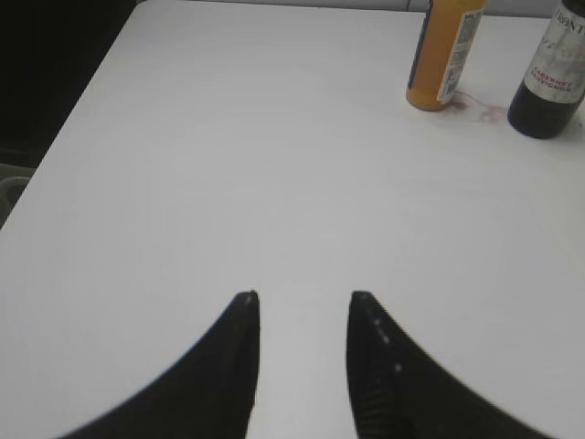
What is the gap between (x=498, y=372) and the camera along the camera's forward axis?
1.078 ft

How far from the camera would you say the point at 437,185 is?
444 mm

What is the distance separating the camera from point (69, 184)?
447mm

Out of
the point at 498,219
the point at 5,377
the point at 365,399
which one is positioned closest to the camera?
the point at 365,399

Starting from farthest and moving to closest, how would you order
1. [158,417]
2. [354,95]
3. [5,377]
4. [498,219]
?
[354,95] > [498,219] > [5,377] > [158,417]

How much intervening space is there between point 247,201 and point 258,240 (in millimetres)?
47

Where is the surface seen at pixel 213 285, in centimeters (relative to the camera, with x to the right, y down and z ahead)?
(-6.8, 6.6, 37.5)

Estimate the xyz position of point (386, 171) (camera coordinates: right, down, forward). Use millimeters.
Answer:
(93, -36, 456)

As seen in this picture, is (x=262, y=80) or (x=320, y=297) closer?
(x=320, y=297)

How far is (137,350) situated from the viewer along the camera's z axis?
340 mm

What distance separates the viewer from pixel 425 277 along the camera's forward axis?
37.9 centimetres

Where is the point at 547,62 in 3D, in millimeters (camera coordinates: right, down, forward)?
(231, -132, 415)

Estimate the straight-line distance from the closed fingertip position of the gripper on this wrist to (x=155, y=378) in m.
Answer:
0.248

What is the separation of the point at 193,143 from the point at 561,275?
371 mm

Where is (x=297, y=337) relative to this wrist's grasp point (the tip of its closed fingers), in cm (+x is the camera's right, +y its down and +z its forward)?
(0.0, 6.9, 22.6)

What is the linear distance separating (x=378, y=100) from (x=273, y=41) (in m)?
0.179

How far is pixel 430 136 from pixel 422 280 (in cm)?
18.2

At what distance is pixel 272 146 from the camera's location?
18.91 inches

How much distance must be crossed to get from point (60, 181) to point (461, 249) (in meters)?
0.387

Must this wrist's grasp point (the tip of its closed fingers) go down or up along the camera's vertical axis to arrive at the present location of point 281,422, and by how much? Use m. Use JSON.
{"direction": "down", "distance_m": 0.115}

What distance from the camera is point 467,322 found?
0.353 m

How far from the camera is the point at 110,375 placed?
1.078ft

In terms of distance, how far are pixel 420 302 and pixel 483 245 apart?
0.085m

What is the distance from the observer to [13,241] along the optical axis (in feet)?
1.323

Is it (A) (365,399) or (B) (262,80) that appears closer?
(A) (365,399)

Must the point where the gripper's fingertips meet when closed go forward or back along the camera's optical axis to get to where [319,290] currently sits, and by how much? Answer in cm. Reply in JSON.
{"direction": "forward", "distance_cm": 25.1}

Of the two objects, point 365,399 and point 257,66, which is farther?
point 257,66
